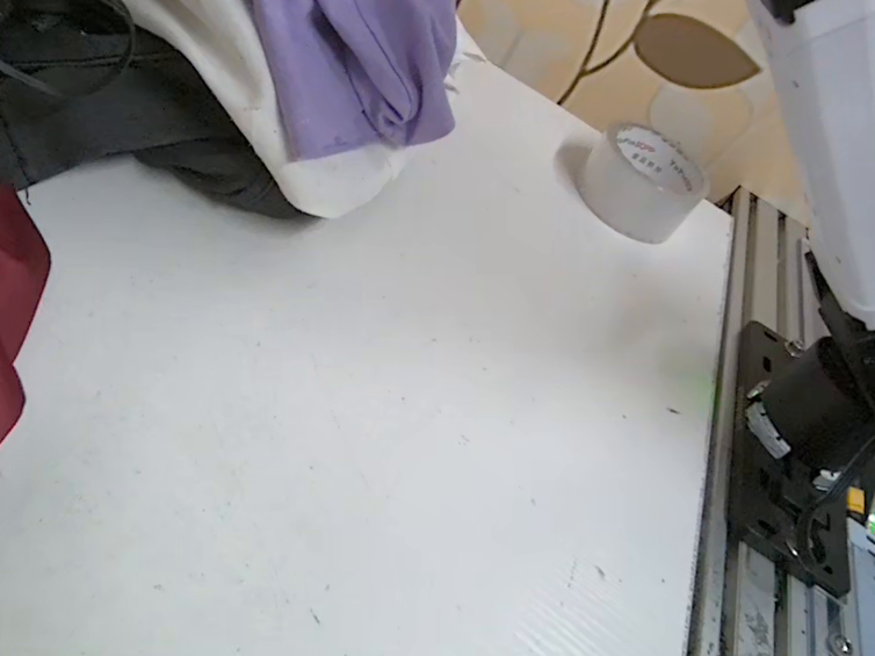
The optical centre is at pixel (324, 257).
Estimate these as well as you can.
Can you work out the 3D position of the tape roll relative to the camera? Please use x right, y down, z forward and give the numbers in millimeters.
(238, -53, 588)

